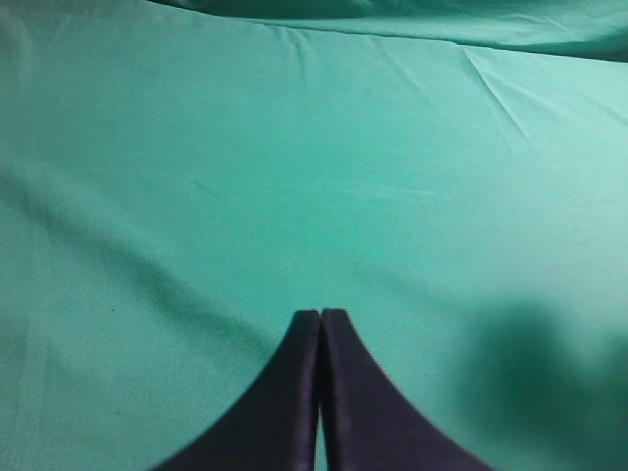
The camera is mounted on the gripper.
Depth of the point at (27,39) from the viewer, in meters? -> 0.471
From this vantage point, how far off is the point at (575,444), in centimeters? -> 24.5
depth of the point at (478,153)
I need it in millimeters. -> 420
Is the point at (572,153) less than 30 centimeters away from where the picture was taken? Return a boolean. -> false
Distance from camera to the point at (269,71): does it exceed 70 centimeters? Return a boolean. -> false
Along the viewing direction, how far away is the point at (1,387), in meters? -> 0.244
